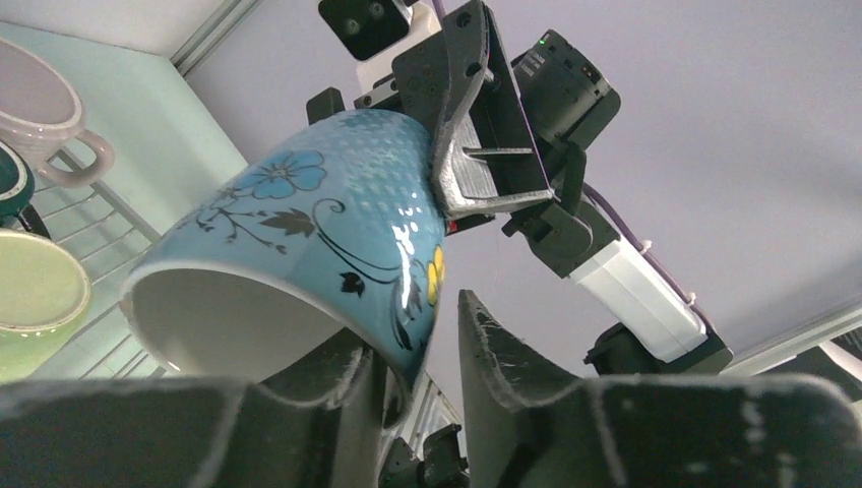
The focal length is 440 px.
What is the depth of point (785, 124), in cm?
68.0
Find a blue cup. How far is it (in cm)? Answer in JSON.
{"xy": [303, 256], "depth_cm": 9.2}
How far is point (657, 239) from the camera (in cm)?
75.5
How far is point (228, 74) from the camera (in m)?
0.800
